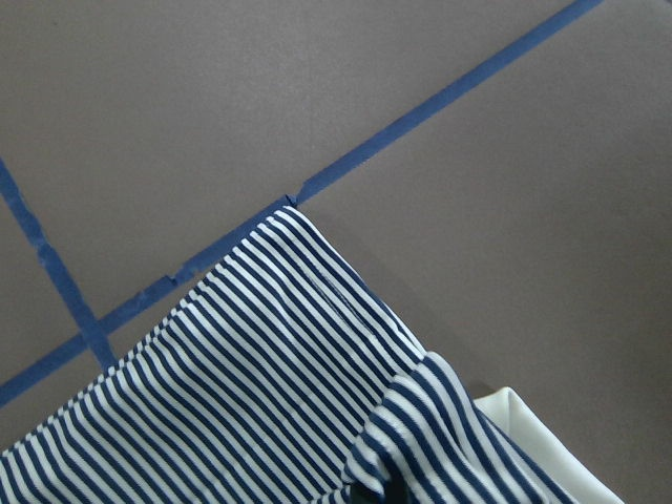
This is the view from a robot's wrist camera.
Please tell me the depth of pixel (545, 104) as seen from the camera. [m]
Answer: 0.283 metres from the camera.
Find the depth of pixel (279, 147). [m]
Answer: Around 0.279 metres.
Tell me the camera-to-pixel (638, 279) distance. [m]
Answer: The depth is 0.257 metres.
